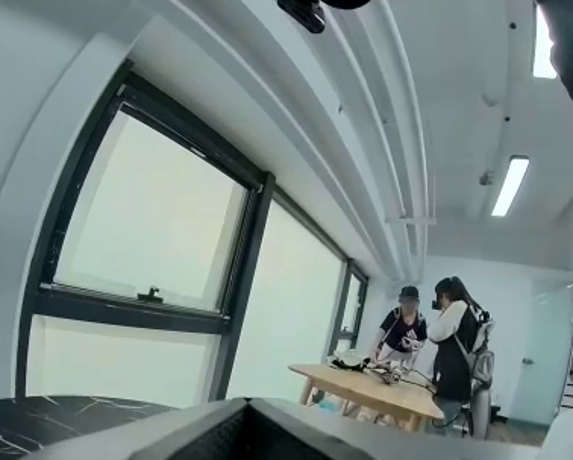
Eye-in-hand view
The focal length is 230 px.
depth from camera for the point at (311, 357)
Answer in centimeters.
Around 199.4 cm.

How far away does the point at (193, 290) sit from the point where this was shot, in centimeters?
Somewhere near 100.8 cm.

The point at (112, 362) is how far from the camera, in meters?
Somewhere near 0.629 m.

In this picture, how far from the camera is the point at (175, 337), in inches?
The point at (175, 337) sits about 34.5 in away.

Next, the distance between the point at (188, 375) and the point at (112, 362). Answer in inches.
Roughly 16.3 in in a straight line.

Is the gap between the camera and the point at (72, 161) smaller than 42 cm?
no

